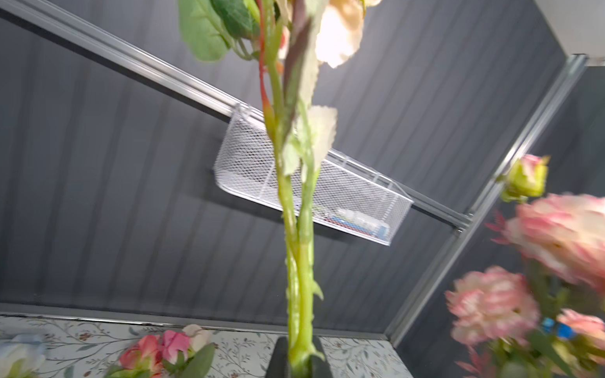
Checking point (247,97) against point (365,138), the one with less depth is point (247,97).
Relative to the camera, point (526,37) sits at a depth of 655 millimetres.
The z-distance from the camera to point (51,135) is 403 millimetres.
